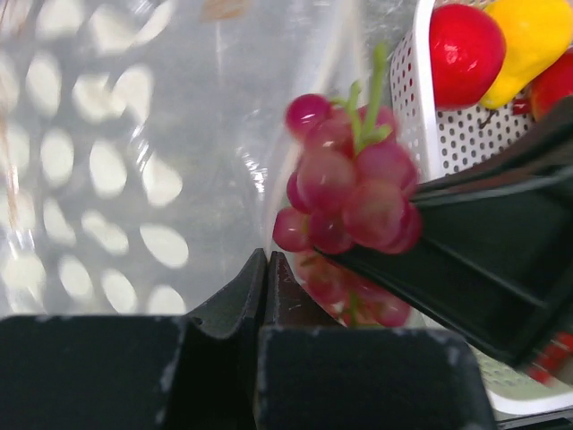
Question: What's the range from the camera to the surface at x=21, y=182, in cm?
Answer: Roughly 26.5 cm from the viewpoint.

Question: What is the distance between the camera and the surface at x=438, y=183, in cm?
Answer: Maybe 13.2 cm.

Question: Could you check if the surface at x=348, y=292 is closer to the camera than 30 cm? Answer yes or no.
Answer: Yes

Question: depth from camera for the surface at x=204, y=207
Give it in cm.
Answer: That's 29.4 cm.

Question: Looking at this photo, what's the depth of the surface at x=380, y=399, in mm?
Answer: 29 mm or so.

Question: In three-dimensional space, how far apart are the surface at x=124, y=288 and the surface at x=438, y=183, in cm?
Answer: They're about 25.4 cm apart.

